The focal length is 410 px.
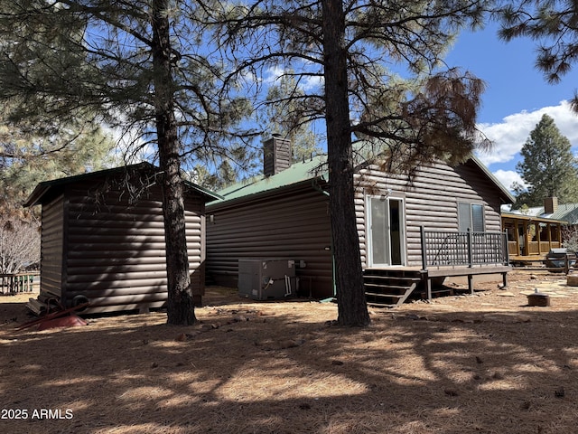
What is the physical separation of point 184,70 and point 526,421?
6.78 metres

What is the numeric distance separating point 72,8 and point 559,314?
869cm

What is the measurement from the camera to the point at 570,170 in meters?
41.7

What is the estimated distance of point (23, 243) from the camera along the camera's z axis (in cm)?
1684

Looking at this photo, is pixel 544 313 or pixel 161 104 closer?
pixel 161 104

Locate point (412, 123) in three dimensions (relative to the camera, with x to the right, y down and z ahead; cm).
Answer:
(180, -136, 603)

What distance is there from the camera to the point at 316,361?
4453 millimetres

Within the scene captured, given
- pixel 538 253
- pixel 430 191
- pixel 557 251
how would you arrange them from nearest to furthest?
pixel 430 191
pixel 557 251
pixel 538 253

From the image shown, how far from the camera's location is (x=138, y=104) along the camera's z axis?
589cm

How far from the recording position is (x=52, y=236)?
9.12 m

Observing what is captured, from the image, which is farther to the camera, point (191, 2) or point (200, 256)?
point (200, 256)

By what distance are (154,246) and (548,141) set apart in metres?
46.2

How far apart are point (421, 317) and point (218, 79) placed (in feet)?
18.3

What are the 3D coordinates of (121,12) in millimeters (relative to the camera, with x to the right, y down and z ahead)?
(-2369, -2892, 5844)

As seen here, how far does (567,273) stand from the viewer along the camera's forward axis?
47.6 ft

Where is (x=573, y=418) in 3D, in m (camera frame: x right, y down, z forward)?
(1.97, 1.39, 2.87)

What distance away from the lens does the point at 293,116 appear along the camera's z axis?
7.31 m

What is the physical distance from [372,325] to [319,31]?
16.8ft

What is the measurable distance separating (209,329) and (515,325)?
4533mm

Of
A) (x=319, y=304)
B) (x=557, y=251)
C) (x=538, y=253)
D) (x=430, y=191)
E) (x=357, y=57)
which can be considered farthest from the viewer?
(x=538, y=253)

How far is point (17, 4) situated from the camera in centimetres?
539

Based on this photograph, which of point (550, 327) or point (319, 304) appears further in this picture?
point (319, 304)

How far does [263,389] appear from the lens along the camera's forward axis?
3.66m
